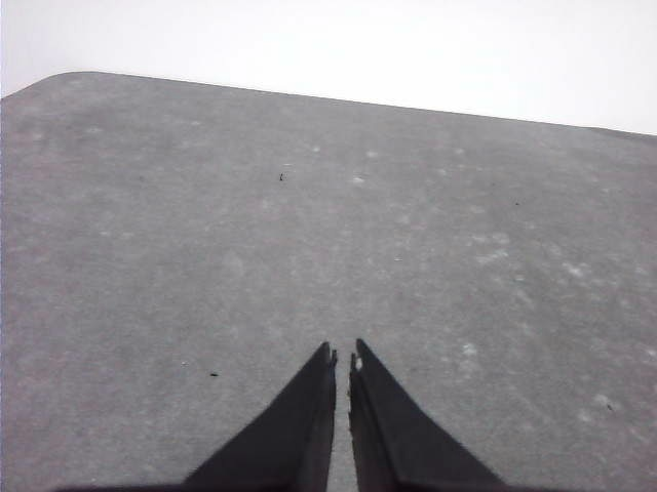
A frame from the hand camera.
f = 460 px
Please compare point 198,98 and point 63,215 and say which is nearer to the camera. point 63,215
Please compare point 252,408 and point 288,25 and say which is nearer to the camera. point 252,408
Please compare point 99,238 and point 213,154 and say which is nearer to the camera. point 99,238
Give me the depth of point 360,128. approx. 61.3 cm
